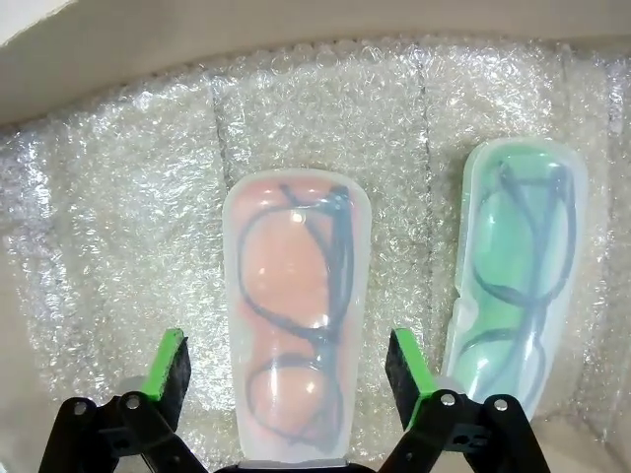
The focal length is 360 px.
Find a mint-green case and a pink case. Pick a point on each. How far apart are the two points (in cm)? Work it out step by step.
Mint-green case: at (518, 267), depth ≈ 14.0 cm
Pink case: at (297, 306), depth ≈ 16.6 cm
Offset across the image ≈ 10.0 cm
Depth offset = 16.6 − 14.0 = 2.6 cm
Total distance = √(offset across the image² + depth offset²) = √(10.0² + 2.6²) = 10.3 cm
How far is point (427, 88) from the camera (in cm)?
14.5
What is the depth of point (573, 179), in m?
0.137
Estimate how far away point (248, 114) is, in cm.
14.9
